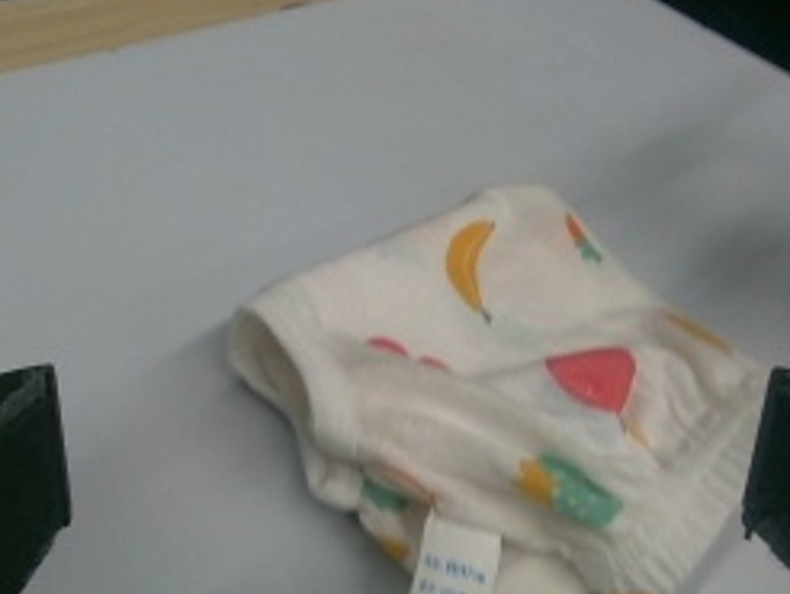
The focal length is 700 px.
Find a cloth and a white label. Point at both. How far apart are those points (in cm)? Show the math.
Cloth: at (502, 396), depth ≈ 18.6 cm
White label: at (460, 550), depth ≈ 17.3 cm
Gap across the image ≈ 4.0 cm
Depth gap = 18.6 - 17.3 = 1.3 cm
Distance = √(gap across the image² + depth gap²) = √(4.0² + 1.3²) = 4.2 cm
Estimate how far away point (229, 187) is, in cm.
27.1
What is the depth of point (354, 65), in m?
0.353
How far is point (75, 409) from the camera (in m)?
0.193
